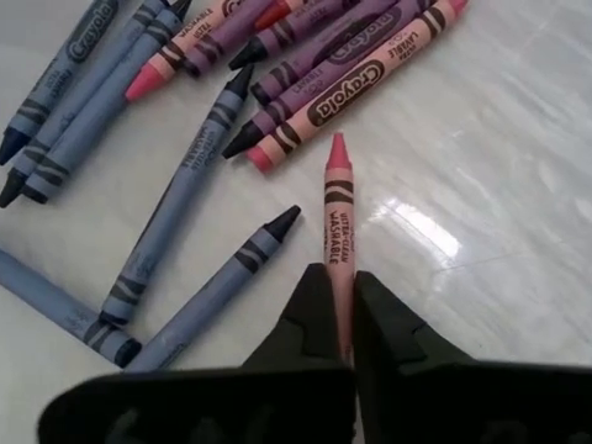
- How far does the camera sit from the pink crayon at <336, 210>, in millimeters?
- 106 mm.
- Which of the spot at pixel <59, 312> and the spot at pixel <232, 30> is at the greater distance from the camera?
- The spot at pixel <232, 30>.
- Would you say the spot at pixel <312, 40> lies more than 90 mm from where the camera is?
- Yes.
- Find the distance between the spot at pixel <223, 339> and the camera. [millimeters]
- 107 mm.
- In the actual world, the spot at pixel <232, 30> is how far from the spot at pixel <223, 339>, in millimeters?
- 96 mm.
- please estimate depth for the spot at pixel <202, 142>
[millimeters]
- 119 mm.
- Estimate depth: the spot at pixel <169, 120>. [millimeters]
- 129 mm.
